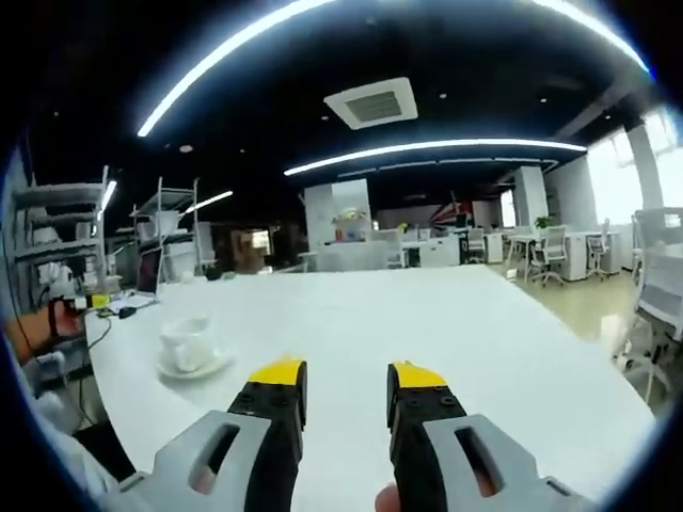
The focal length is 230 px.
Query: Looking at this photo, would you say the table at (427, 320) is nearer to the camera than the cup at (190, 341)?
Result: no
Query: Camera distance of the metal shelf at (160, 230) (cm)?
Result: Around 205.4 centimeters.
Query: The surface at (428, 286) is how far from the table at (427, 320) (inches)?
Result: Roughly 11.3 inches.
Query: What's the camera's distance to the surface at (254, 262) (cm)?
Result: I'd say 500.1 centimeters.
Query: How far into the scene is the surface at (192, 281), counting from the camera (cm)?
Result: I'd say 139.7 centimeters.
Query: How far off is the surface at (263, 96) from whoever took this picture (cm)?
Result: 192.9 centimeters, roughly.
